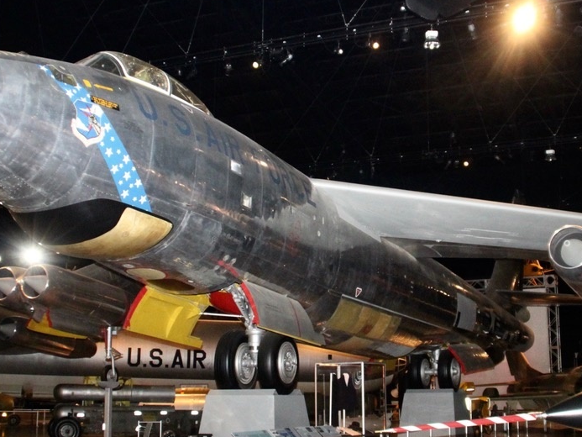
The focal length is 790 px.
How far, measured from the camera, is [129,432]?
1695cm

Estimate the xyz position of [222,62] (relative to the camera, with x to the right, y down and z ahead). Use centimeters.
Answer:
(-160, -369, 1873)

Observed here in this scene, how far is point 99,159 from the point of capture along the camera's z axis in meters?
7.06

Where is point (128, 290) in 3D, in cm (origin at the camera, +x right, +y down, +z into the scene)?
(-292, 129, 1457)

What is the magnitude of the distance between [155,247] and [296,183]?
2324 mm

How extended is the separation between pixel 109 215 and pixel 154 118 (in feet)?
3.52

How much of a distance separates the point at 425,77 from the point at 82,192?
1490cm

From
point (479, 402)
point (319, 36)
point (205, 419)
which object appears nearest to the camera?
point (205, 419)

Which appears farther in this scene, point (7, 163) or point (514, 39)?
point (514, 39)

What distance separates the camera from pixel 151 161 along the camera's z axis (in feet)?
24.5

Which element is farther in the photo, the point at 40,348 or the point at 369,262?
the point at 40,348

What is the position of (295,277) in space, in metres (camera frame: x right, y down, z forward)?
(0.06, 0.71, 9.47)

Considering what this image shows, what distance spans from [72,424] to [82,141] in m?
10.9

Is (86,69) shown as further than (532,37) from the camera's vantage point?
No

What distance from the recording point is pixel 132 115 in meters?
7.46

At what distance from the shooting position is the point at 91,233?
7376 millimetres

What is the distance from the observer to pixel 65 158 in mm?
6855

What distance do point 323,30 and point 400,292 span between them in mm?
7968

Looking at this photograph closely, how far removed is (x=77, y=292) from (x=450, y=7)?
8660 millimetres

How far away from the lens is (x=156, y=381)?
2825 cm

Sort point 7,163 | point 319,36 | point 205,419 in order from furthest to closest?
point 319,36 > point 205,419 > point 7,163

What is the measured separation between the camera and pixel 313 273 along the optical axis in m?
9.71

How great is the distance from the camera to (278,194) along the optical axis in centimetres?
908
